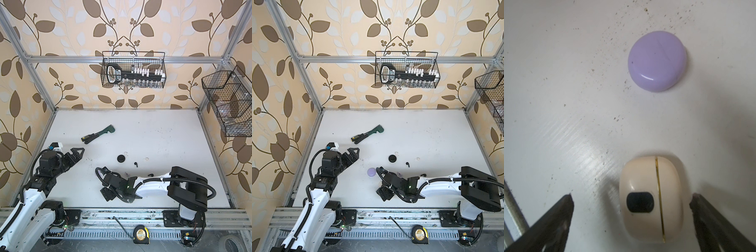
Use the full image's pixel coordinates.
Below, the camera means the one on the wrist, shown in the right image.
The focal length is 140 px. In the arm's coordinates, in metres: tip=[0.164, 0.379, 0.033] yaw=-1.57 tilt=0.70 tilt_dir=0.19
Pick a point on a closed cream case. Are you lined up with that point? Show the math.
Closed cream case: at (652, 174)
Spot straight below the gripper: (630, 201)
Offset right in the image: about 0.015 m
Offset up in the image: about 0.016 m
Image right, in the arm's axes = (cos(yaw), sin(yaw)) = (cos(-1.57), sin(-1.57)) = (0.001, -1.000)
Image up, in the arm's axes = (-sin(yaw), cos(yaw)) = (1.000, 0.001)
Move = offset right * image right + offset up * image up = 0.015 * (0.001, -1.000) + 0.016 * (1.000, 0.001) = (0.016, -0.015) m
Goal = tip + move = (0.164, 0.379) + (0.016, -0.015) = (0.180, 0.364) m
Distance to move = sqrt(0.016^2 + (-0.015)^2) = 0.022 m
Lined up (within 0.02 m)? 0.022 >= 0.02, so no
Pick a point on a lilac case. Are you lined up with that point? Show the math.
Lilac case: at (657, 61)
Spot straight below the gripper: (630, 201)
Offset right in the image: about 0.022 m
Offset up in the image: about 0.097 m
Image right, in the arm's axes = (cos(yaw), sin(yaw)) = (cos(-1.57), sin(-1.57)) = (0.001, -1.000)
Image up, in the arm's axes = (-sin(yaw), cos(yaw)) = (1.000, 0.001)
Move = offset right * image right + offset up * image up = 0.022 * (0.001, -1.000) + 0.097 * (1.000, 0.001) = (0.097, -0.022) m
Goal = tip + move = (0.164, 0.379) + (0.097, -0.022) = (0.261, 0.357) m
Distance to move = sqrt(0.097^2 + (-0.022)^2) = 0.099 m
Lined up (within 0.02 m)? 0.099 >= 0.02, so no
